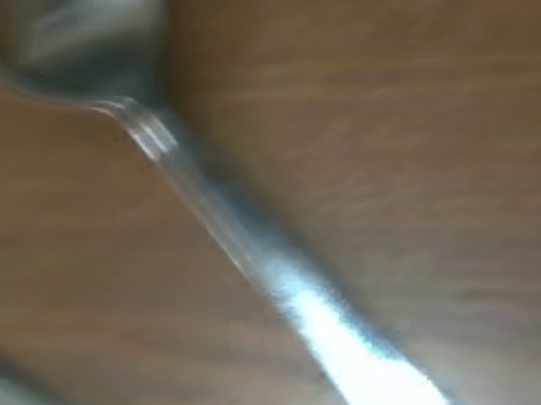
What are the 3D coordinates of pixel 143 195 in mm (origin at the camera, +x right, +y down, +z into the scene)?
(-27, -1, 157)

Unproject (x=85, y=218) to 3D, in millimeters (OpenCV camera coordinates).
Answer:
(-40, 3, 155)

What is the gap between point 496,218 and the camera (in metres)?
0.17

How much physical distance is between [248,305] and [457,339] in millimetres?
48

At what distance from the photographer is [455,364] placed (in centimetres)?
17.5

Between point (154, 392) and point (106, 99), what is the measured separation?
0.07 meters

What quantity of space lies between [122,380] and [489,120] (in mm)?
97

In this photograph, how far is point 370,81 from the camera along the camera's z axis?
16.1 cm

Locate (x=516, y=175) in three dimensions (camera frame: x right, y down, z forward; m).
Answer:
(0.051, -0.005, 0.169)

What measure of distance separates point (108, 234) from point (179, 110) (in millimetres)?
30

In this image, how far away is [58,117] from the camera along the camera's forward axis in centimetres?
15.1

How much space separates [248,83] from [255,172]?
1.9cm

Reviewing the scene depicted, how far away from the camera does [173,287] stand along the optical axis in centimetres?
16.1

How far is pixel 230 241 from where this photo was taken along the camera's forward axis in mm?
162

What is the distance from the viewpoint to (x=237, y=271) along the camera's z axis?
163 mm

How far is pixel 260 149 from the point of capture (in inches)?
6.27

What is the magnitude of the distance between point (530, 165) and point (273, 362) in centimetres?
6.9

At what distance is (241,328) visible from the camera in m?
0.17
